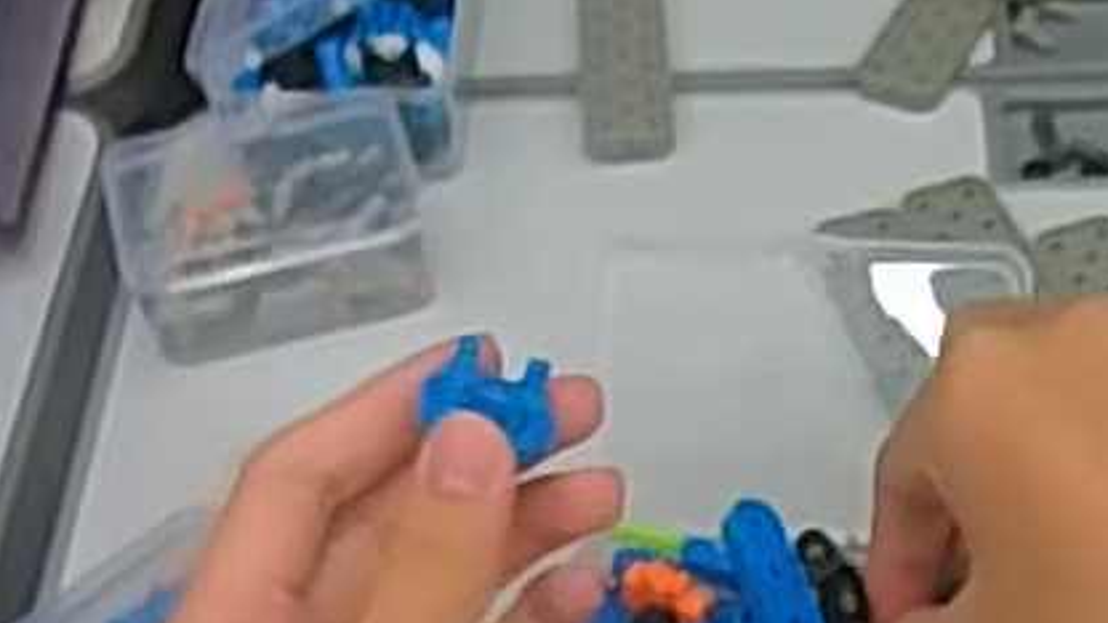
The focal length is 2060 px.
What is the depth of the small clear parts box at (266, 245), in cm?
52.7
